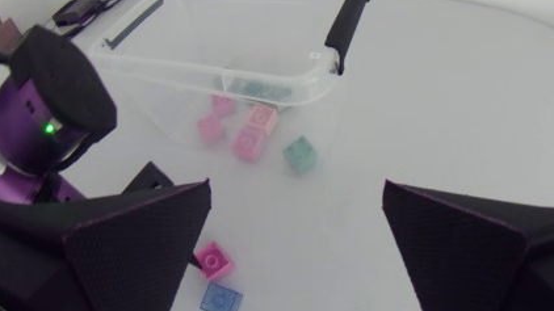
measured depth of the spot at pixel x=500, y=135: 32 cm
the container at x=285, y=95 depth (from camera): 19 cm
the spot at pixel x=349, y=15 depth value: 22 cm
